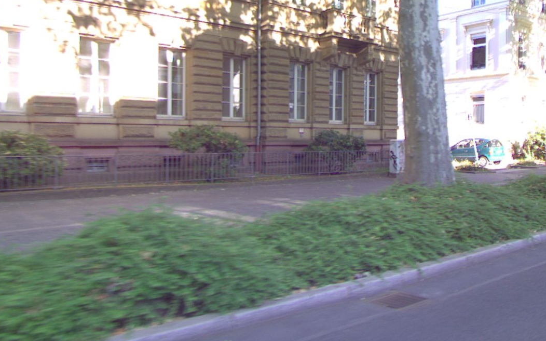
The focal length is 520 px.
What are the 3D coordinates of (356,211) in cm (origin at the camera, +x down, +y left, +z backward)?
(50, -108, -665)

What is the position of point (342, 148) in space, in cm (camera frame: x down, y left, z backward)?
(-77, -247, -1809)

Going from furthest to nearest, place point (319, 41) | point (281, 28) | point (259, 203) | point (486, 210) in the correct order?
point (319, 41), point (281, 28), point (259, 203), point (486, 210)

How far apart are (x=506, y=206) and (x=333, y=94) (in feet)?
45.1

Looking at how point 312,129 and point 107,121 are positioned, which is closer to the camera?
point 107,121

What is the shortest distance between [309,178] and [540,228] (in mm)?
8630

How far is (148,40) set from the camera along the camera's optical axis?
53.3ft

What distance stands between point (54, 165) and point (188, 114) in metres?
5.90

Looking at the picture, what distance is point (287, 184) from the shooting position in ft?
48.2

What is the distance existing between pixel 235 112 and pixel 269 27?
3812 mm

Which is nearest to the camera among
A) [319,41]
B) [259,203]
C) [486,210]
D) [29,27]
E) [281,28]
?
[486,210]

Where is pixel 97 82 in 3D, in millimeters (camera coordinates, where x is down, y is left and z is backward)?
(-2570, 5325, -15689)

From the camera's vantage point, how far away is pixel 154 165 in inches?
653

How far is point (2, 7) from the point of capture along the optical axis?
44.5 ft

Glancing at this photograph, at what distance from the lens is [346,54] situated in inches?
831

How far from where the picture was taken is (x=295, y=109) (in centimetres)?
2007

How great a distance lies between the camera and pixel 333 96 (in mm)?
21327

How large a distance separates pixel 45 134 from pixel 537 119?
29.9m

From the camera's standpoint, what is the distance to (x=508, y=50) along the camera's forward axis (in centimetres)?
3154

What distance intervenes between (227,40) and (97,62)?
4.56 meters

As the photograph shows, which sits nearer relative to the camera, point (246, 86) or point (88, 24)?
point (88, 24)

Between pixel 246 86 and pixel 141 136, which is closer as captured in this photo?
pixel 141 136

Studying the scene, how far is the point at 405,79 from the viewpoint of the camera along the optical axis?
29.3 ft
